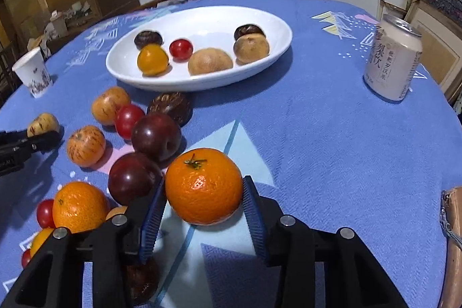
Could you work out the distance between the orange at pixel (204, 181) and the white oval plate at pixel (212, 26)? Answer in centimeters. Answer: Between the orange at pixel (204, 181) and the white oval plate at pixel (212, 26), the distance is 31.3 centimeters.
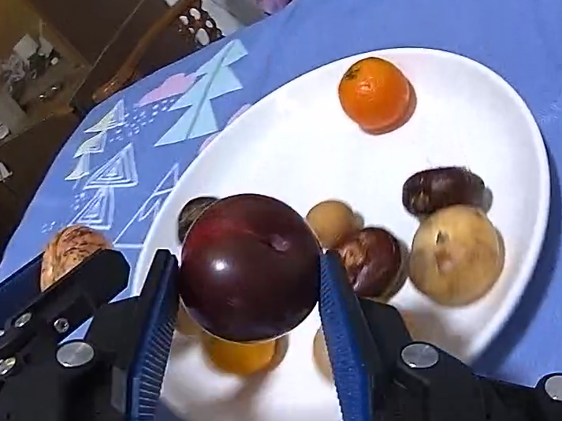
Could you work out the distance between the orange at pixel (375, 96) and the white plate at pixel (292, 146)? Answer in centimeters. Answer: Between the orange at pixel (375, 96) and the white plate at pixel (292, 146), the distance is 8.2 centimeters.
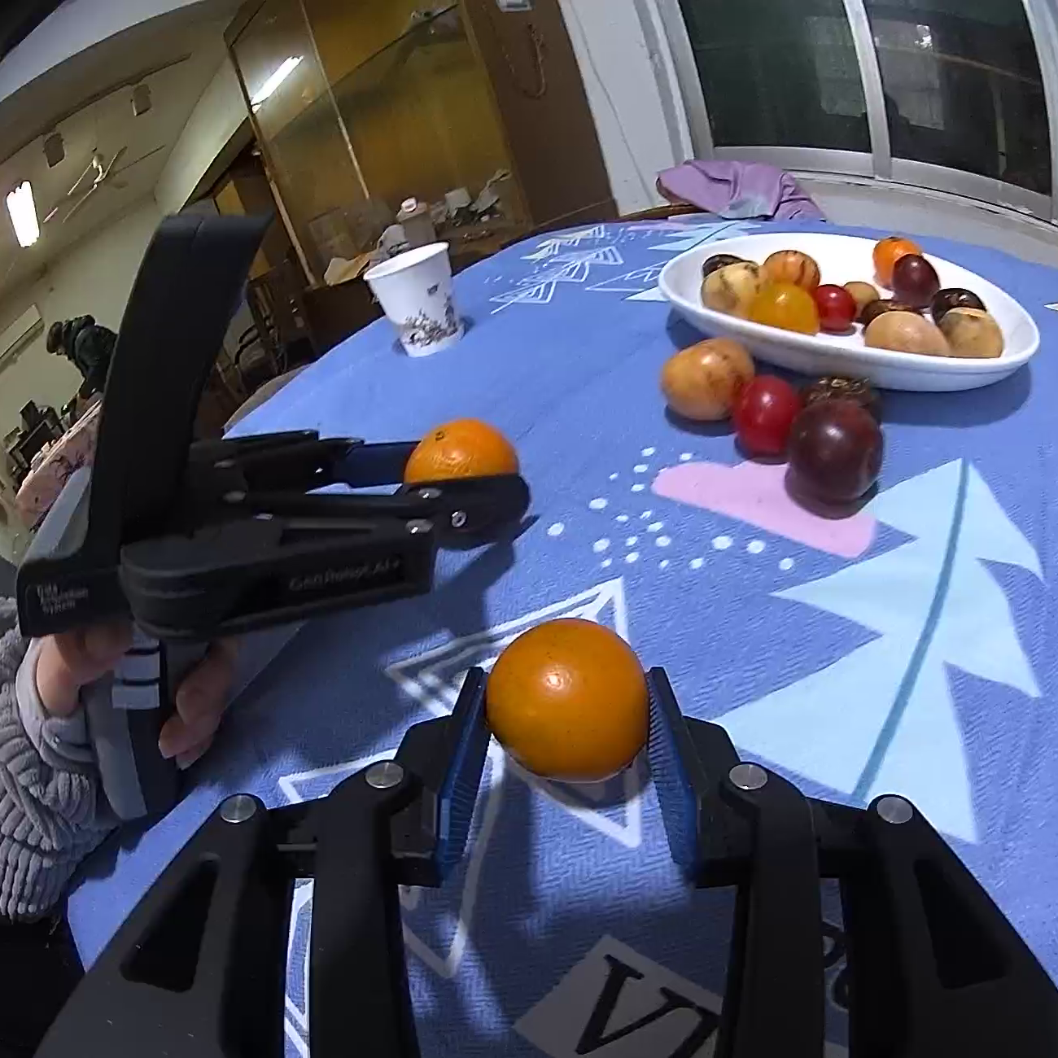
Could you work out the distance between the white plate at pixel (843, 259) and the dark brown fruit at pixel (947, 299)? Answer in centimeters. Answer: Between the white plate at pixel (843, 259) and the dark brown fruit at pixel (947, 299), the distance is 14.4 centimeters.
